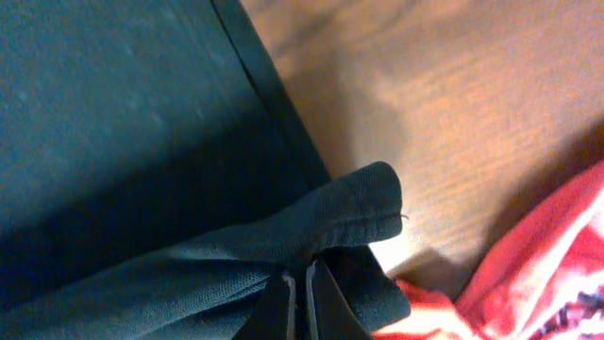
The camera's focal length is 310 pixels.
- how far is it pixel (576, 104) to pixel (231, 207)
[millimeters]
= 208
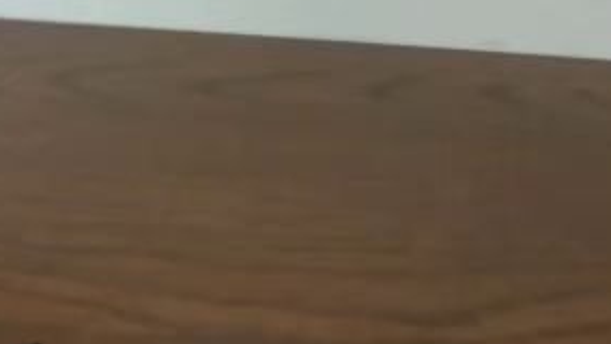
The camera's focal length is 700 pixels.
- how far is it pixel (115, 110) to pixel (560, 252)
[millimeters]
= 314
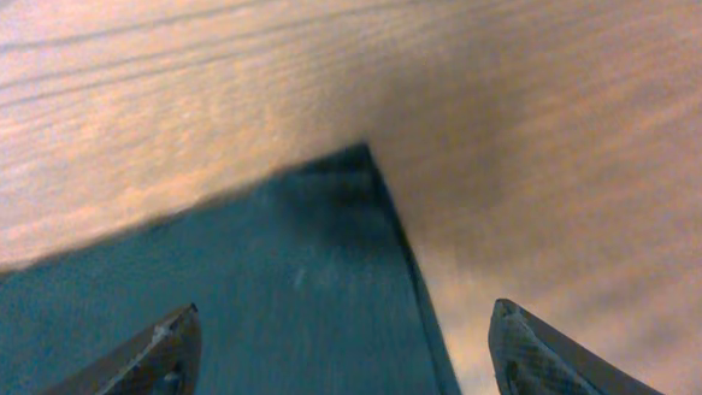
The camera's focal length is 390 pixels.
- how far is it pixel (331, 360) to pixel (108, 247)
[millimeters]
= 126
